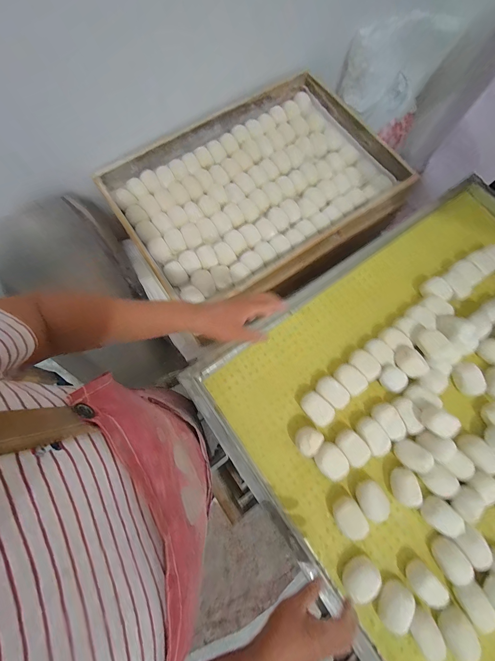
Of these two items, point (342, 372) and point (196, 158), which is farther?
point (196, 158)

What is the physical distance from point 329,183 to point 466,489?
0.844 m

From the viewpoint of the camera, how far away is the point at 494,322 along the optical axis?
0.609 meters

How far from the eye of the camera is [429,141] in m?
1.418

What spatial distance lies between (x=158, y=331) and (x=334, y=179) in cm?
73.3

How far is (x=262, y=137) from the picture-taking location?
2.744 feet

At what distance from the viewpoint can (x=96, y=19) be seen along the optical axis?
446 millimetres

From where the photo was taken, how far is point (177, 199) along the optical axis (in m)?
0.769

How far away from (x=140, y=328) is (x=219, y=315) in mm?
114

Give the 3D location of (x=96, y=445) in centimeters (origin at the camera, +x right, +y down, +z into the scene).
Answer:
(-13.3, 10.1, 22.8)

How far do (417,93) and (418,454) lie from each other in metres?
1.417

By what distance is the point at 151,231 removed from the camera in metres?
0.739

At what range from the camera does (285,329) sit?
2.116 ft

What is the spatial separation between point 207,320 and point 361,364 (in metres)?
0.401

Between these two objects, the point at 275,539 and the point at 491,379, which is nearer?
the point at 491,379

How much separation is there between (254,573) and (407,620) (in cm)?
93.7

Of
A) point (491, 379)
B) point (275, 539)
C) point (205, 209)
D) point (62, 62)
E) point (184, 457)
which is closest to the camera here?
point (184, 457)

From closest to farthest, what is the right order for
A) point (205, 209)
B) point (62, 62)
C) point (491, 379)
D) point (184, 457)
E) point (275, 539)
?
point (184, 457)
point (62, 62)
point (491, 379)
point (205, 209)
point (275, 539)

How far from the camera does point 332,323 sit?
2.168 feet

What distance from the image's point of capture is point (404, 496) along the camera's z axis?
53.8cm

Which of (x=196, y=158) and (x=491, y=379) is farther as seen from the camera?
(x=196, y=158)

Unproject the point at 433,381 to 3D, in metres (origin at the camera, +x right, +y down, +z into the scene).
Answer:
(0.416, 0.113, 0.575)

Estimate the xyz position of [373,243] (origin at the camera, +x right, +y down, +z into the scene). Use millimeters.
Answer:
(325, -226, 666)
